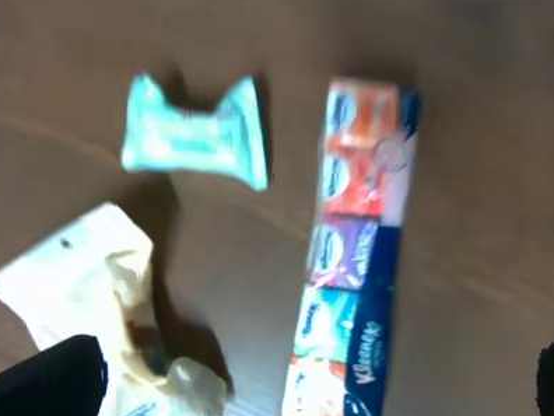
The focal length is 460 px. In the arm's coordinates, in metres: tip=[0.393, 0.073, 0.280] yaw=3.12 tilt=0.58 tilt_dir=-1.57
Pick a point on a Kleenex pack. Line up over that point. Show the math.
Kleenex pack: pixel (357, 252)
Where the gripper would land: (323, 288)
Gap right in the image ≈ 0.025 m
Gap up in the image ≈ 0.027 m
Image right, in the arm's axes = (cos(yaw), sin(yaw)) = (cos(3.12), sin(3.12)) = (-1.000, 0.022)
Image up, in the arm's axes = (-sin(yaw), cos(yaw)) = (-0.022, -1.000)
Move = gap right × image right + gap up × image up = 0.025 × (-1.000, 0.022) + 0.027 × (-0.022, -1.000) = (-0.026, -0.026) m
Target = tip + move = (0.393, 0.073) + (-0.026, -0.026) = (0.367, 0.047) m
Length of the move = √((-0.026)² + (-0.026)²) = 0.037 m
Lined up before moving (within 0.02 m)? 0.037 ≥ 0.02, so no
